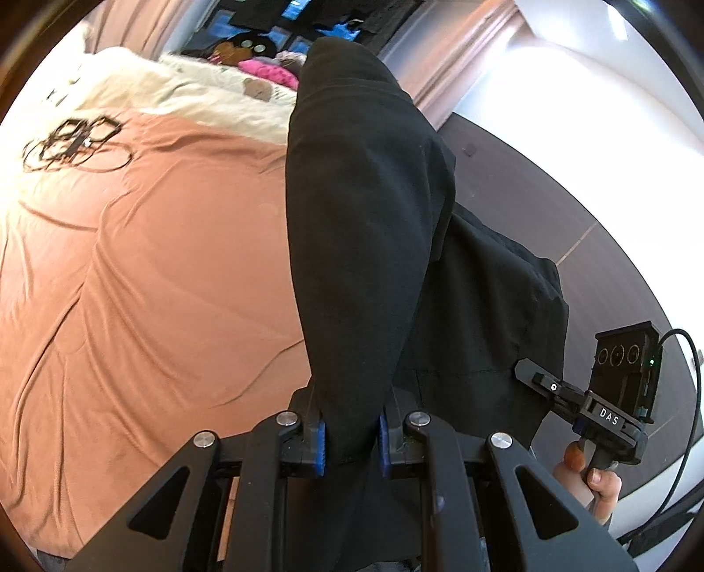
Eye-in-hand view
Operator: checking depth order, pixel (553, 174) or pixel (171, 256) nearer the camera?
1: pixel (553, 174)
2: pixel (171, 256)
Robot: 2
Operator: Pixel (538, 244) is how far from the camera?
1: 120.4 cm
2: 69.3 cm
Robot: 1
Operator: Let me know the depth of pixel (251, 212).
1: 55.8 cm
2: 446.7 cm
3: 223.3 cm
4: 111.6 cm
Robot: 1
